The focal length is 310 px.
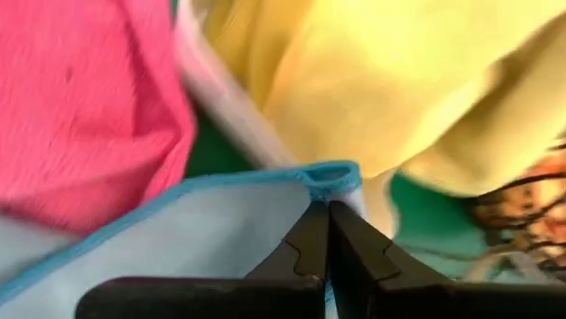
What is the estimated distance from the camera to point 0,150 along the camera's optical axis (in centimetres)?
11.2

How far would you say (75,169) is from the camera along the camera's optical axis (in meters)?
0.127

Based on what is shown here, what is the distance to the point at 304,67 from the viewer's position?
11.6 cm

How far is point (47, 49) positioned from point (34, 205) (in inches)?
2.44

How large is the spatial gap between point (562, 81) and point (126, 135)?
0.193 m

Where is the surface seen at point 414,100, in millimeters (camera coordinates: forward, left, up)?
(110, -47, 21)

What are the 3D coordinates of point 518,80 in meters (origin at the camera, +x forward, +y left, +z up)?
(0.139, -0.107, 0.036)

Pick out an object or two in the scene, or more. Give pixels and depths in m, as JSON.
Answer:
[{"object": "pink towel", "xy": [68, 91], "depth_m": 0.128}]

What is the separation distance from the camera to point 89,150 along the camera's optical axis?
0.427 ft

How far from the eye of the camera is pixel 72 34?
12.9 centimetres

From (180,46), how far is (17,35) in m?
0.058

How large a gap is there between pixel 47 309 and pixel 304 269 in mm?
127

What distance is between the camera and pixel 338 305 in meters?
0.085

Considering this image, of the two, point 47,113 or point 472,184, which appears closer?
point 47,113

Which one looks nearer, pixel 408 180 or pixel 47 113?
pixel 47 113

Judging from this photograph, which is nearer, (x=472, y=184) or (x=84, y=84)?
(x=84, y=84)

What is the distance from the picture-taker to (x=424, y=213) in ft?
0.904

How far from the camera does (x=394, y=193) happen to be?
0.836 ft
